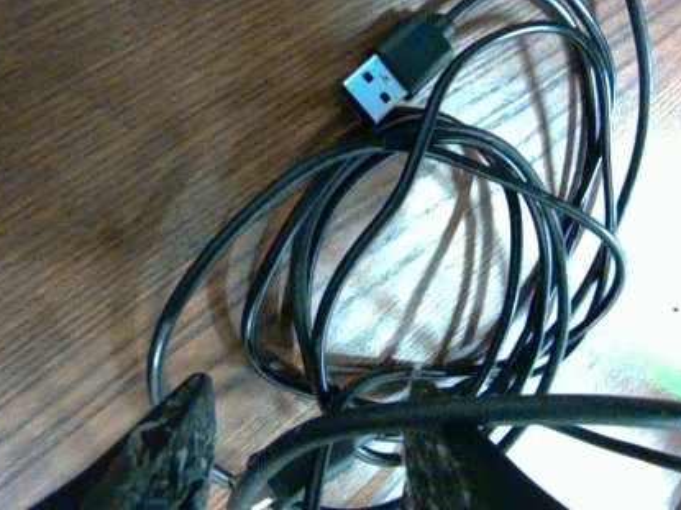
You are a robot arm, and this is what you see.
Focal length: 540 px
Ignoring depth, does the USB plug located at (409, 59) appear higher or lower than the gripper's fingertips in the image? Higher
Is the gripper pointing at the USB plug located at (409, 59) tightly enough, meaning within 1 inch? No
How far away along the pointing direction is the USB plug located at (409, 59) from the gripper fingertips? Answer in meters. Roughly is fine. 0.06 meters
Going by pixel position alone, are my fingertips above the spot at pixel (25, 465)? Yes
